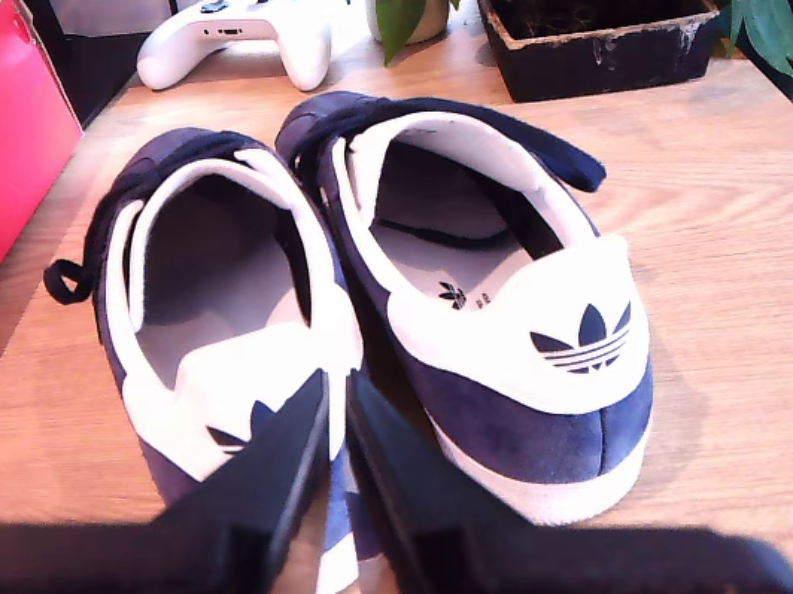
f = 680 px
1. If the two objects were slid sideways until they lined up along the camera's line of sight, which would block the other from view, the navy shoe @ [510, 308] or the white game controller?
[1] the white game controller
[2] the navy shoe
2
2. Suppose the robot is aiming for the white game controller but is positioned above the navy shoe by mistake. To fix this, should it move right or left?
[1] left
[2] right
1
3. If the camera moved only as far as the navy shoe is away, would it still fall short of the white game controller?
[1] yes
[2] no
1
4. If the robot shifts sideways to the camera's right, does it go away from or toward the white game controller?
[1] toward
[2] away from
2
